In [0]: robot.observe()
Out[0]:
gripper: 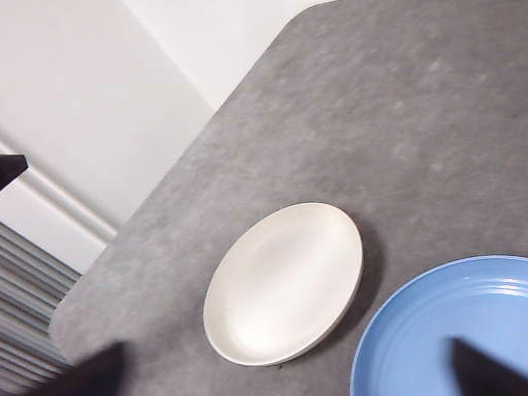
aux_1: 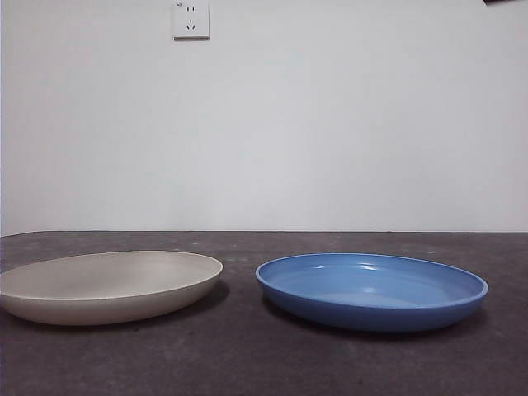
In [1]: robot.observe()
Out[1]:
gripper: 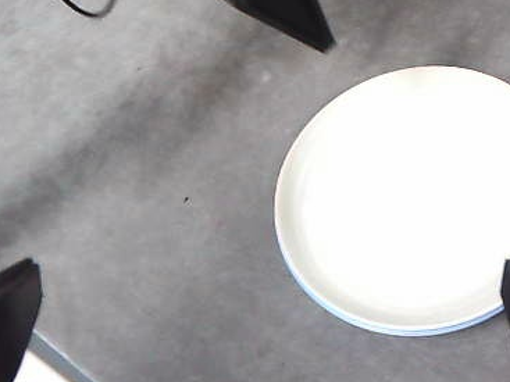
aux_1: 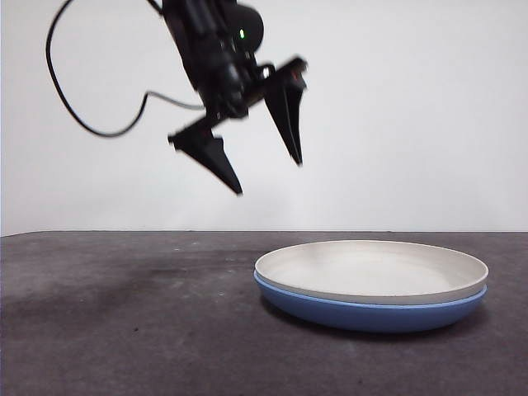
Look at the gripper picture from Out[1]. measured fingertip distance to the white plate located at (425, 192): 34.7 cm
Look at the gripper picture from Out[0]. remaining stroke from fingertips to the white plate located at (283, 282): 35.9 cm
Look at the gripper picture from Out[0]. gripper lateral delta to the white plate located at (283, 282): Left: 0.5 cm
